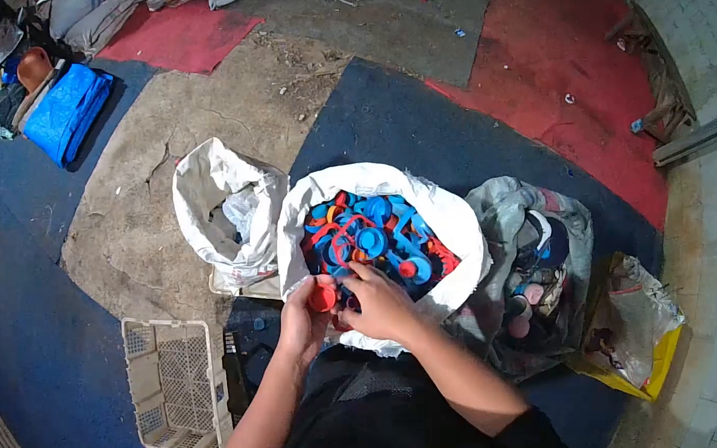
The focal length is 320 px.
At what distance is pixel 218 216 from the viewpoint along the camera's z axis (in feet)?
2.823

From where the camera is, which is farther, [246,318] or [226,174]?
[246,318]

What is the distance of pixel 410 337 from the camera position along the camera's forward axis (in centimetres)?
41.4

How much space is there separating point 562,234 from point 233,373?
116.9 cm

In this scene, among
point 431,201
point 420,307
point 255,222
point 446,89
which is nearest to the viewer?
point 420,307

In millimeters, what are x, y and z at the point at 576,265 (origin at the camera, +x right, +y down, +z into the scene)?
(644, 106, 772)

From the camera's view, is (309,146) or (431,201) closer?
(431,201)

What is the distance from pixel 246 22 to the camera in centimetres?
167.4

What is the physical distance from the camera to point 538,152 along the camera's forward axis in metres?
1.567

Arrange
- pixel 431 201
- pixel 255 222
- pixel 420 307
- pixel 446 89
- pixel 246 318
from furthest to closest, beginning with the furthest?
pixel 446 89
pixel 246 318
pixel 255 222
pixel 431 201
pixel 420 307

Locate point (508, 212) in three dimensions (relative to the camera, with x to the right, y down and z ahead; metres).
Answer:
(0.364, -0.036, 0.717)

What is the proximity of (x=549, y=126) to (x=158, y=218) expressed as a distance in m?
2.299

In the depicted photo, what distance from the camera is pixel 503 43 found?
1.834 m

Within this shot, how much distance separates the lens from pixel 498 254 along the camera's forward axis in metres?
0.697

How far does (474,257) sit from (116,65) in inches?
101.78

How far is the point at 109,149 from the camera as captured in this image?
144.6 cm

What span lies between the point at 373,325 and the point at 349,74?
5.076ft

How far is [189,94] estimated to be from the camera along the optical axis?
1544 mm

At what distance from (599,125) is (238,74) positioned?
238.8cm

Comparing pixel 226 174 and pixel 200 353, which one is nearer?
pixel 226 174

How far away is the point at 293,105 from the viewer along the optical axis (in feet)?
5.123

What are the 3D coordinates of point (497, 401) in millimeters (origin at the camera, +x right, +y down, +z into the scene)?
(180, 224, 334)

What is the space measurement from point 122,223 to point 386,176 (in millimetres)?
1600
